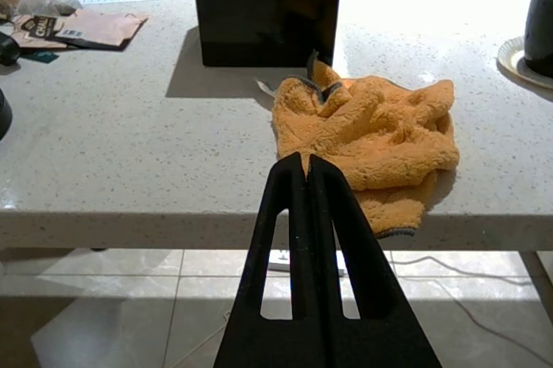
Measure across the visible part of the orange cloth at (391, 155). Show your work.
Real size: about 13.9 cm
Endpoints: (274, 136), (455, 166)
Size in the image = sqrt((455 - 274)^2 + (166 - 136)^2) = 183 px
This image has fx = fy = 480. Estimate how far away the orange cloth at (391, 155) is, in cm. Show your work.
Depth = focal length * real size / size in the image = 480 * 13.9 / 183 = 36.5 cm
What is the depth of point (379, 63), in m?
0.495
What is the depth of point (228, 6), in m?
0.450
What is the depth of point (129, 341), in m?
1.292
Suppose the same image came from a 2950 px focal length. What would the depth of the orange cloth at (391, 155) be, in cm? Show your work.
Depth = focal length * real size / size in the image = 2950 * 13.9 / 183 = 224.1 cm
